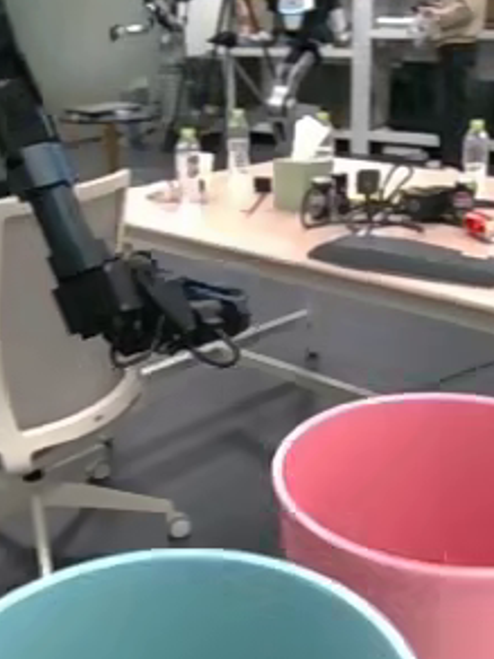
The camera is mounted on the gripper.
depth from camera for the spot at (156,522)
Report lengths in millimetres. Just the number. 2308
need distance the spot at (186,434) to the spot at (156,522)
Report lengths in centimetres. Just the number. 52.8
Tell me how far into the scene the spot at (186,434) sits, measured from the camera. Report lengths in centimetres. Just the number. 280.5
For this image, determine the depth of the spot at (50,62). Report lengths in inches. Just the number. 290.3
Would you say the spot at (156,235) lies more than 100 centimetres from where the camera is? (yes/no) Yes
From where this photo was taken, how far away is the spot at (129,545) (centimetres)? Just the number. 220.8
